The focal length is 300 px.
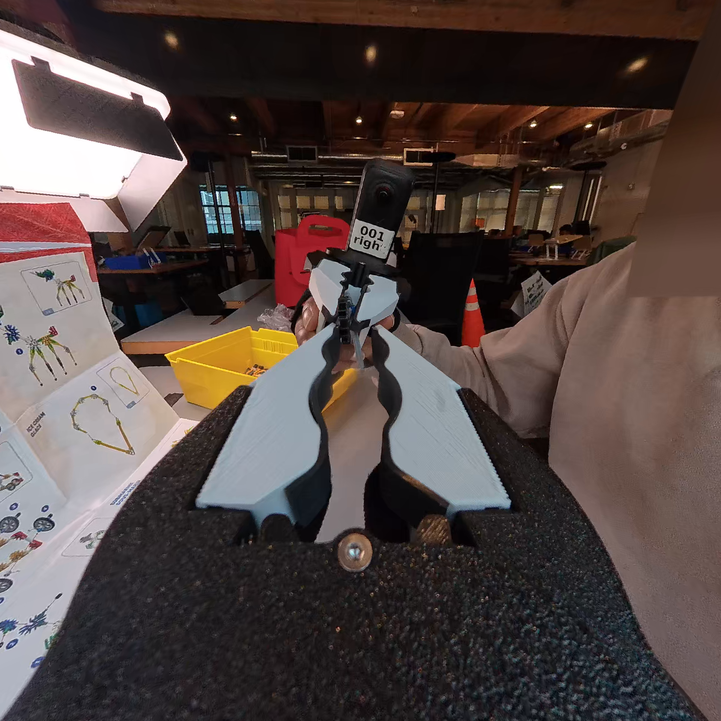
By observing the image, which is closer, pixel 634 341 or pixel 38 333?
pixel 634 341

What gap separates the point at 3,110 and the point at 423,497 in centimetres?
64.0

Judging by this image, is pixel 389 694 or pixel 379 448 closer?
pixel 389 694

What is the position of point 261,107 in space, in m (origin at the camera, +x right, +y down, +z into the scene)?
(-1.627, -4.164, 4.973)

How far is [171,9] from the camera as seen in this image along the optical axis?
2.832 metres

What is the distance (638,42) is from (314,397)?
17.947 ft

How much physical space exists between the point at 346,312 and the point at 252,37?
173.33 inches

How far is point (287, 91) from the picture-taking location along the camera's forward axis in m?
3.217

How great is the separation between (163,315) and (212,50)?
271.2cm

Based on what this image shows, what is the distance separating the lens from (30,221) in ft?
1.179

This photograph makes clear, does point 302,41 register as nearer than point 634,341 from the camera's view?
No

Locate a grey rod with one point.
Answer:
[357,351]

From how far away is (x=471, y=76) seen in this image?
3.276 m

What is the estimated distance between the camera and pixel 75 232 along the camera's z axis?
397 millimetres

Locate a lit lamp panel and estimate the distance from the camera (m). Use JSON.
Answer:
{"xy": [58, 156], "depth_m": 0.463}

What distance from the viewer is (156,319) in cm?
330.9

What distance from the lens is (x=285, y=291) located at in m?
1.040

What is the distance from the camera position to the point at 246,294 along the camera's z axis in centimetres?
136.3

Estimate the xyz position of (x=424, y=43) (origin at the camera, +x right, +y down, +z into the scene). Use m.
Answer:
(0.661, -3.276, 3.125)
